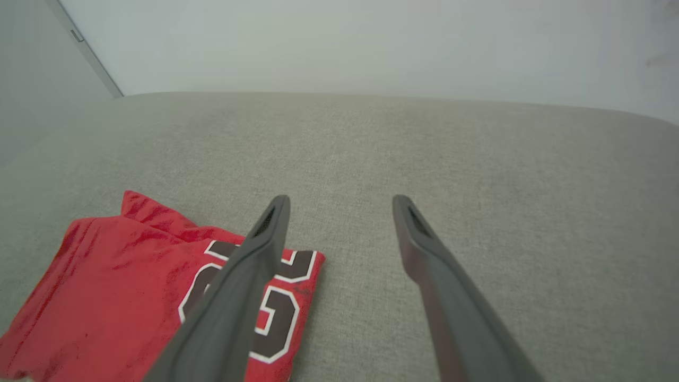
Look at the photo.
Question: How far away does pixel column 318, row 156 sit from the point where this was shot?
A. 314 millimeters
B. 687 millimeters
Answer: A.

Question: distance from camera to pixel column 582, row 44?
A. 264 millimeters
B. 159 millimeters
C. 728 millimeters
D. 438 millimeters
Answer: D.

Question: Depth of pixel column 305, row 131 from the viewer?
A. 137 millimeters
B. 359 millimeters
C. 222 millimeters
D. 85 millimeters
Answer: B.

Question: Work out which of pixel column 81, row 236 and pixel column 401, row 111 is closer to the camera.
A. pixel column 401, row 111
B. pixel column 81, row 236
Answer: B.

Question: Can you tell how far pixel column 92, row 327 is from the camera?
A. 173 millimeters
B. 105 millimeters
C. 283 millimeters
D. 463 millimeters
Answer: A.

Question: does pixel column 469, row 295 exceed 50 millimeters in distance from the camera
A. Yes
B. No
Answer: A.

